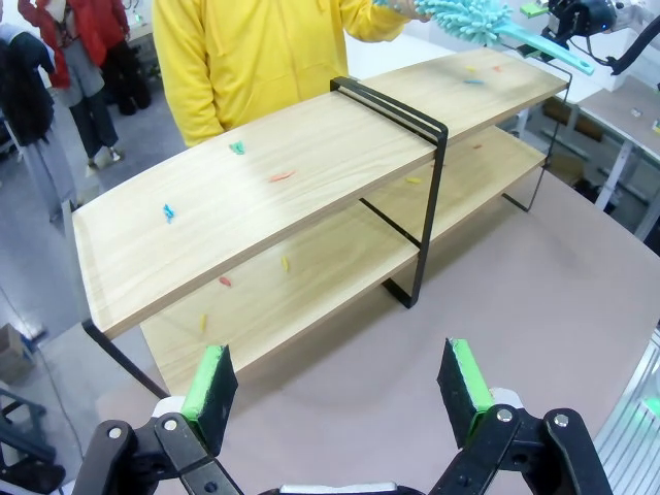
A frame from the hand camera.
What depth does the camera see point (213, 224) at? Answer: 0.346 metres
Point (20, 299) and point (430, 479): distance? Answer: 2.530 metres
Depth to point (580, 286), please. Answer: 0.661 metres
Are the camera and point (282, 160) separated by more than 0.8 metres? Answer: no
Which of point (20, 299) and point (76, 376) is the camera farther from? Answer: point (20, 299)
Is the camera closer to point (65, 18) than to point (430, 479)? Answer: no
